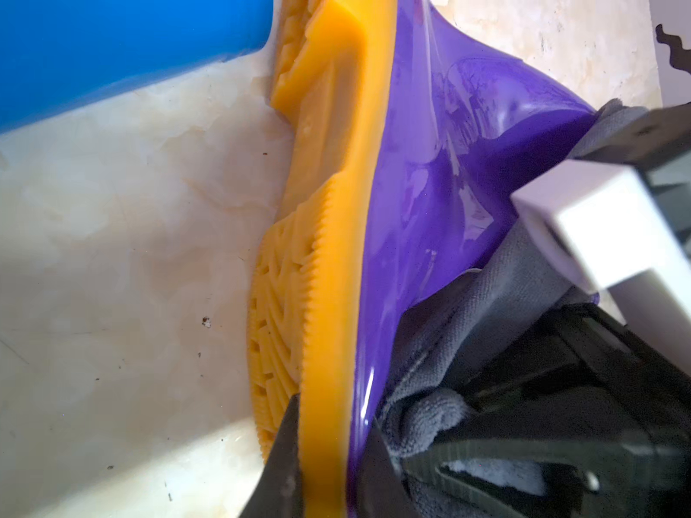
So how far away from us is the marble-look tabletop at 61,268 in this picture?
10 cm
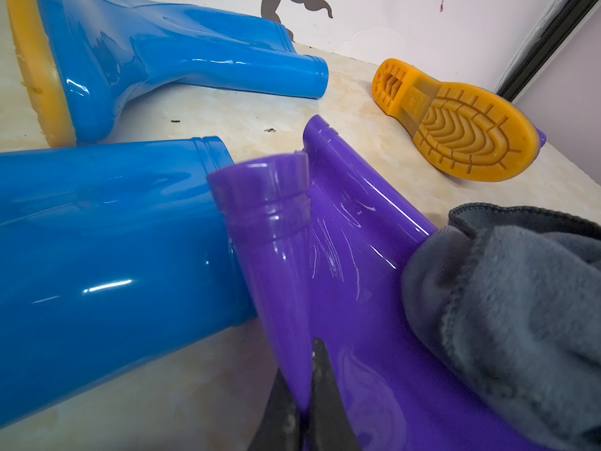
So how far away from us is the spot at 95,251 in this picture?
10 cm
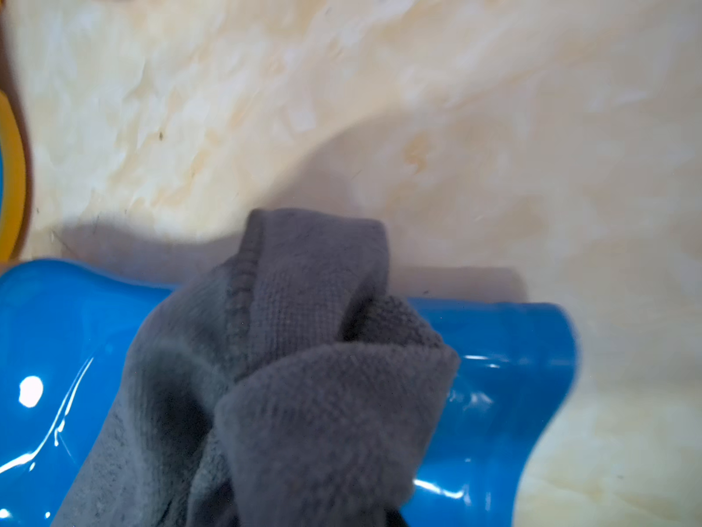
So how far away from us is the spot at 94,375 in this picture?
13 cm
